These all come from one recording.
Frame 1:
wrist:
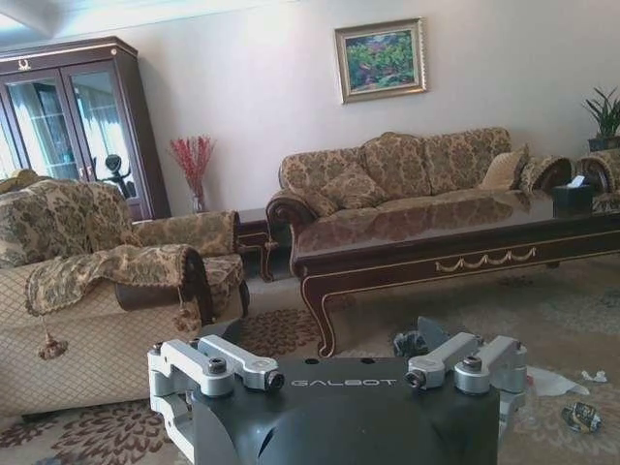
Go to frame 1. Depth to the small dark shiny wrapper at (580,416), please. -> about 1.17 m
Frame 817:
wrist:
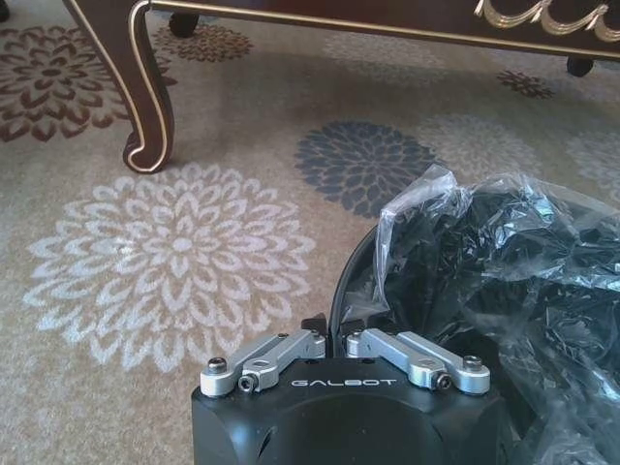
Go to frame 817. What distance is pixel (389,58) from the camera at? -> about 1.36 m
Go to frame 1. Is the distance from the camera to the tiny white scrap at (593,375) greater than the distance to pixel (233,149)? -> no
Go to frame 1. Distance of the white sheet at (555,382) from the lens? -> about 1.37 m
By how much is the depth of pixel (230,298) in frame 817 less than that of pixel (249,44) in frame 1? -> 2.82 m
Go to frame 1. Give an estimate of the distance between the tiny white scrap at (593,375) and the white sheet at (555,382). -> about 0.15 m
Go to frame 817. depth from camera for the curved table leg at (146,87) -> about 0.63 m
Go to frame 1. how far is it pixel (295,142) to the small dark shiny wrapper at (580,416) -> about 3.01 m
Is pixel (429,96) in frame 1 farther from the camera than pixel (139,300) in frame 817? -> yes
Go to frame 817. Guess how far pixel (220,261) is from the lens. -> about 0.64 m
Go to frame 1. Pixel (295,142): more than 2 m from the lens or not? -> yes
